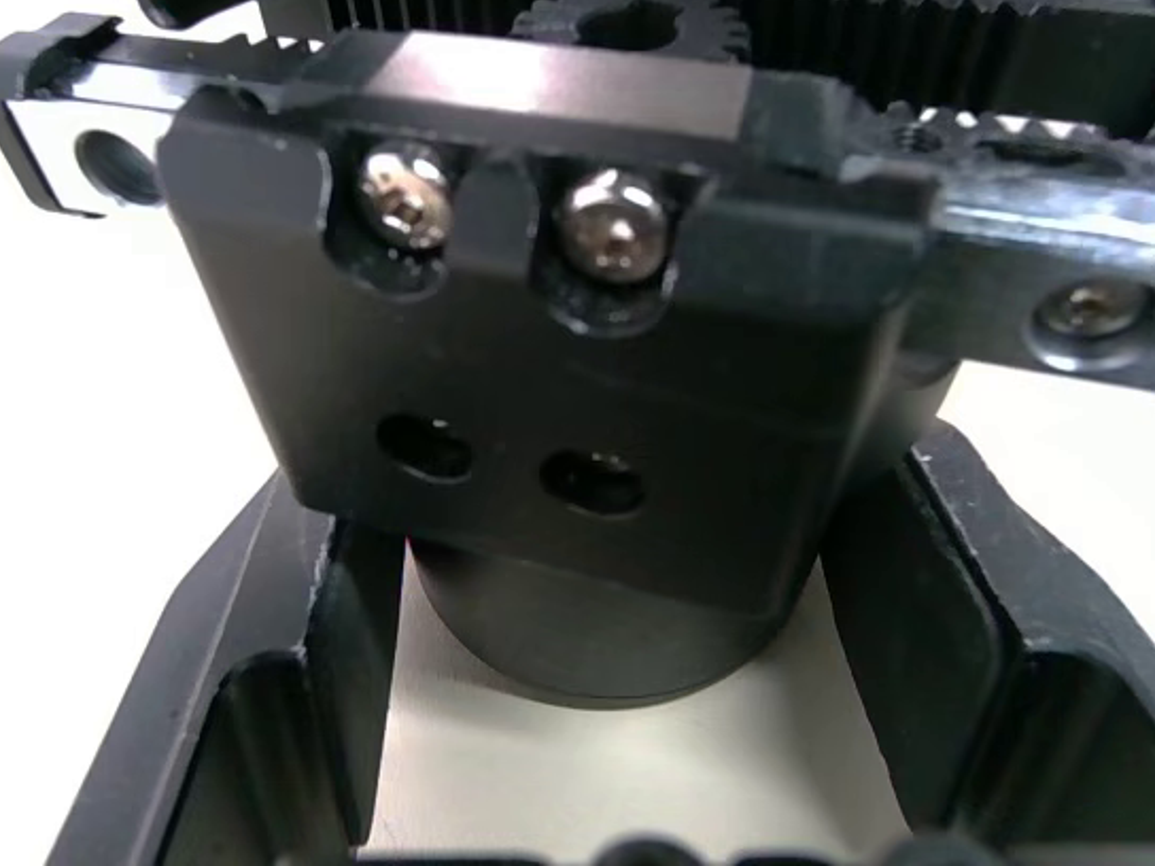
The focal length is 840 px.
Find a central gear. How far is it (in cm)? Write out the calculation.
Position in the image: (654, 18)
Endpoints: (534, 5), (747, 29)
Size in the image = √((747 − 534)² + (29 − 5)²) = 214 px
Physical size ≈ 1.6 cm
Depth = focal length × physical size ÷ size in the image = 840 × 1.6 ÷ 214 = 6.3 cm
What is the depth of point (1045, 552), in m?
0.062
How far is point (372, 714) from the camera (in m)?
0.071
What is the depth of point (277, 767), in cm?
6.1
